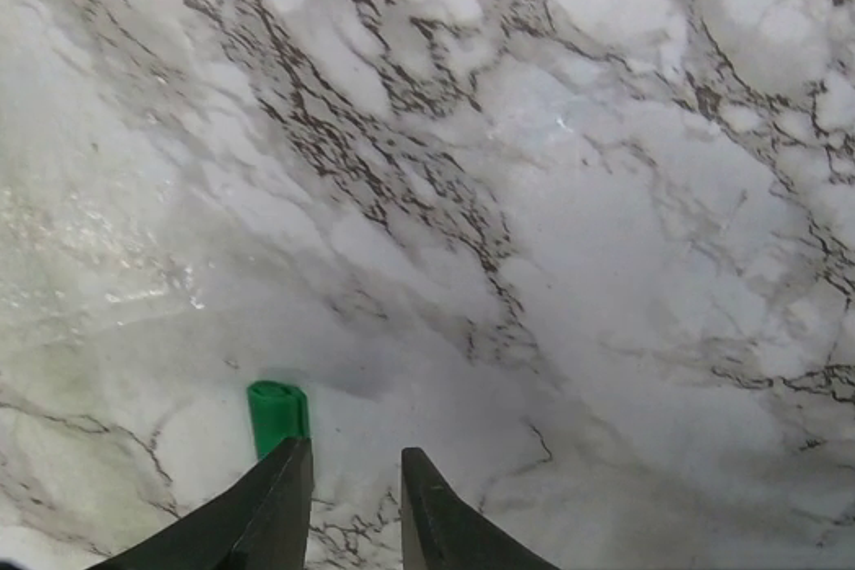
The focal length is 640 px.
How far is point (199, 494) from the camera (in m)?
0.18
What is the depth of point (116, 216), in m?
0.14
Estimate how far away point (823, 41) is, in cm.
14.2
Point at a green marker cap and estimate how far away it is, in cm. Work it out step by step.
Position in the image: (279, 415)
Endpoints: (251, 421), (307, 411)
Span in pixels = sqrt((307 - 251)**2 + (421 - 411)**2) = 57 px
Real span ~ 1.5 cm
Distance = focal length * real span / span in pixels = 640 * 1.5 / 57 = 16.8 cm
